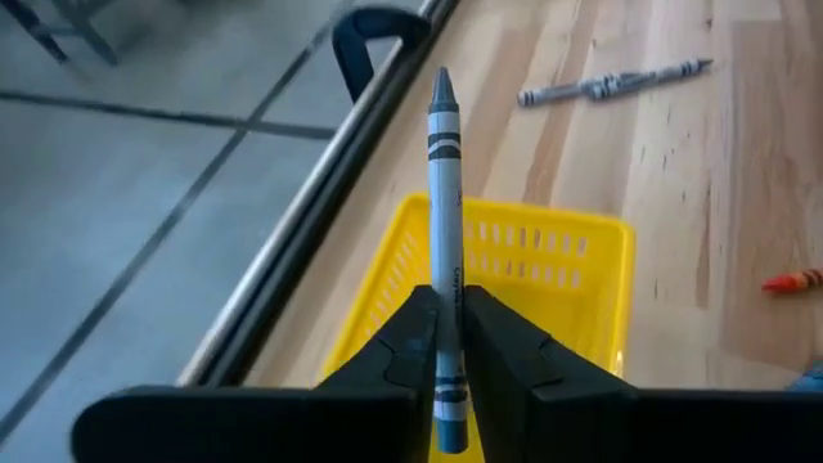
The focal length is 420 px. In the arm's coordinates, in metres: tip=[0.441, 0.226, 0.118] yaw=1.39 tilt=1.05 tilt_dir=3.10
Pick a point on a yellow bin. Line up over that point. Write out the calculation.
Yellow bin: pixel (549, 257)
Where the gripper would land: (452, 307)
Error right in the picture ≈ 0.039 m
Error up in the picture ≈ 0.073 m
Picture right, in the arm's axes = (cos(yaw), sin(yaw)) = (cos(1.39), sin(1.39)) = (0.180, 0.984)
Picture up, in the arm's axes = (-sin(yaw), cos(yaw)) = (-0.984, 0.180)
Move = error right × picture right + error up × picture up = 0.039 × (0.180, 0.984) + 0.073 × (-0.984, 0.180) = (-0.065, 0.052) m
Goal = tip + move = (0.441, 0.226) + (-0.065, 0.052) = (0.376, 0.278) m
Distance to move = √((-0.065)² + 0.052²) = 0.083 m
Lined up before the move (within 0.02 m)? 0.083 ≥ 0.02, so no
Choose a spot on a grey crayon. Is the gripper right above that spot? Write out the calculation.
Grey crayon: pixel (444, 109)
Where the gripper would land: (452, 307)
Error right in the picture ≈ 0.007 m
Error up in the picture ≈ 0.035 m
Picture right, in the arm's axes = (cos(yaw), sin(yaw)) = (cos(1.39), sin(1.39)) = (0.180, 0.984)
Picture up, in the arm's axes = (-sin(yaw), cos(yaw)) = (-0.984, 0.180)
Move = error right × picture right + error up × picture up = 0.007 × (0.180, 0.984) + 0.035 × (-0.984, 0.180) = (-0.033, 0.013) m
Goal = tip + move = (0.441, 0.226) + (-0.033, 0.013) = (0.408, 0.239) m
Distance to move = √((-0.033)² + 0.013²) = 0.035 m
Lined up (within 0.02 m)? 0.035 ≥ 0.02, so no
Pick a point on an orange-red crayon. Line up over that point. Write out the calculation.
Orange-red crayon: pixel (804, 281)
Where the gripper would land: (452, 307)
Error right in the picture ≈ 0.162 m
Error up in the picture ≈ 0.059 m
Picture right, in the arm's axes = (cos(yaw), sin(yaw)) = (cos(1.39), sin(1.39)) = (0.180, 0.984)
Picture up, in the arm's axes = (-sin(yaw), cos(yaw)) = (-0.984, 0.180)
Move = error right × picture right + error up × picture up = 0.162 × (0.180, 0.984) + 0.059 × (-0.984, 0.180) = (-0.029, 0.170) m
Goal = tip + move = (0.441, 0.226) + (-0.029, 0.170) = (0.412, 0.396) m
Distance to move = √((-0.029)² + 0.170²) = 0.172 m
Lined up before the move (within 0.02 m)? 0.172 ≥ 0.02, so no
